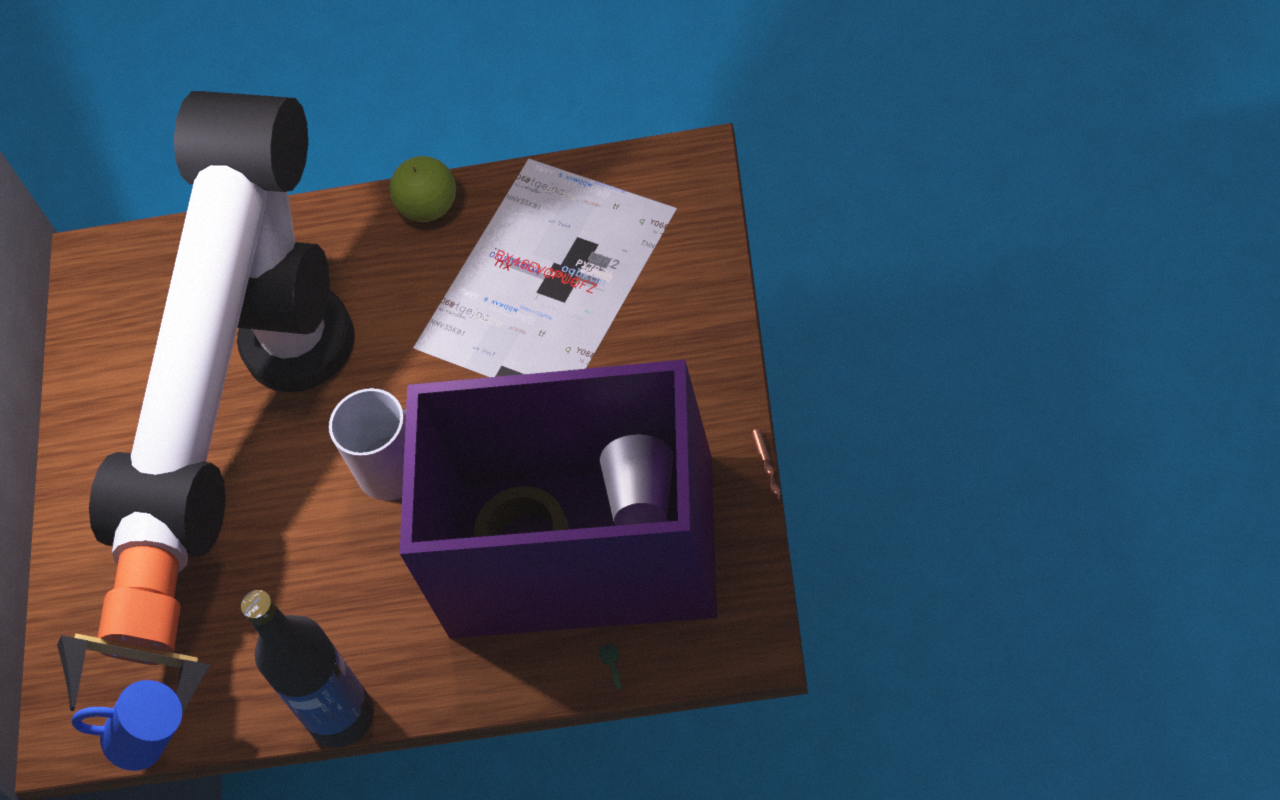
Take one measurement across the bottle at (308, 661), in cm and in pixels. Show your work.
Actual span ≈ 7.4 cm
Edges: (274, 689), (332, 643)
Apparent span = √((332 − 274)² + (689 − 643)²) = 74 px
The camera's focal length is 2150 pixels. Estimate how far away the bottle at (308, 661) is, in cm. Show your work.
Distance from the camera = focal length × actual span / apparent span = 2150 × 7.4 / 74 = 215.0 cm
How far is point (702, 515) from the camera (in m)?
2.292
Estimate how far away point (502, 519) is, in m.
2.427
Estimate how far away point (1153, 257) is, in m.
3.292
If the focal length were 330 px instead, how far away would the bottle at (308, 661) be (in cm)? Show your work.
Distance from the camera = focal length × actual span / apparent span = 330 × 7.4 / 74 = 33.0 cm
